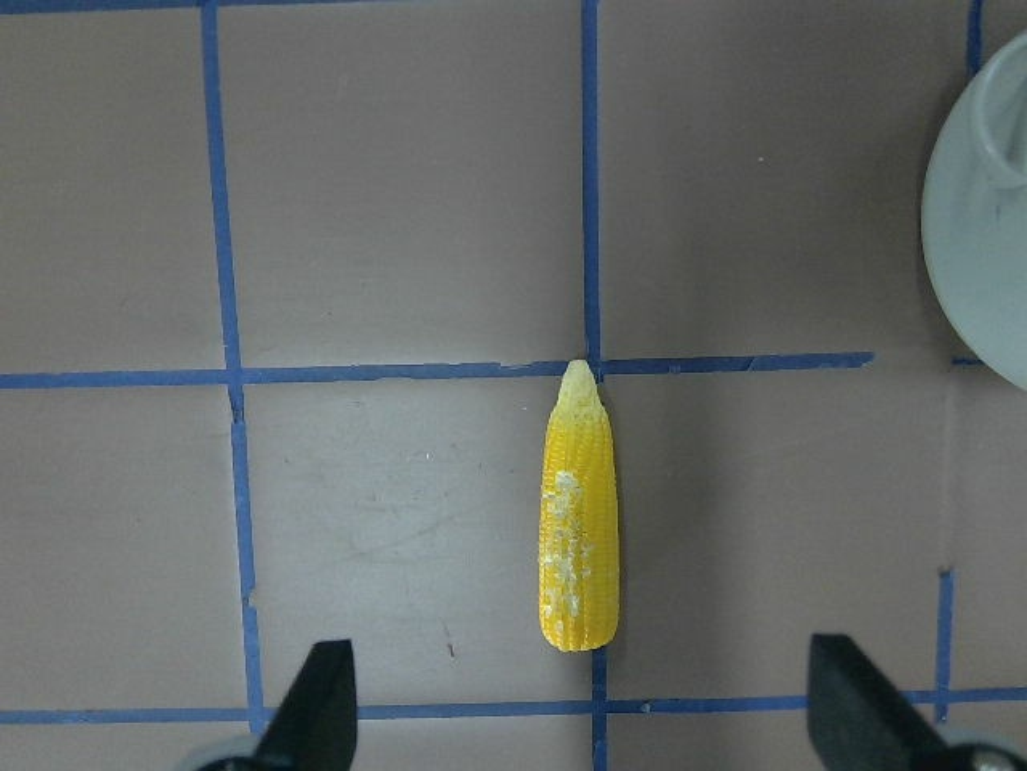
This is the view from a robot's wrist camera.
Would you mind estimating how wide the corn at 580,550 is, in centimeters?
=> About 5.0 cm.
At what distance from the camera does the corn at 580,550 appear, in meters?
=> About 0.476 m.
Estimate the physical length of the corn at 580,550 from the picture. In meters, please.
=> About 0.186 m.
